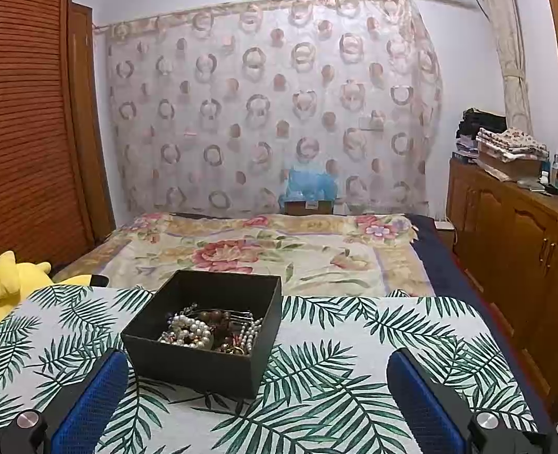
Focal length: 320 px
Point <346, 258> vs point <357, 366>: is the first one nearer the camera?
=> No.
Looking at this photo, what's the depth of point <317, 33>? Roughly is fine. Tell me briefly.
=> Roughly 1813 millimeters.
Give me the range from the camera to point <232, 26>. Roughly is fine. Tell me briefly.
=> 1832 millimeters or so.
Estimate depth: point <285, 268>. Roughly is fine. Tell me briefly.
=> It's roughly 1088 millimeters from the lens.
In terms of distance to the camera, which is greater: point <269, 431> or point <33, 37>? Tell me briefly.
=> Point <33, 37>, I'd say.
how far away is point <317, 33> from point <269, 431>
Roughly is fine. Tell me briefly.
=> It's about 2159 millimeters.
How far is point <285, 268> located from point <232, 26>? Roughly is fine. Tell me briefly.
=> Around 1693 millimeters.
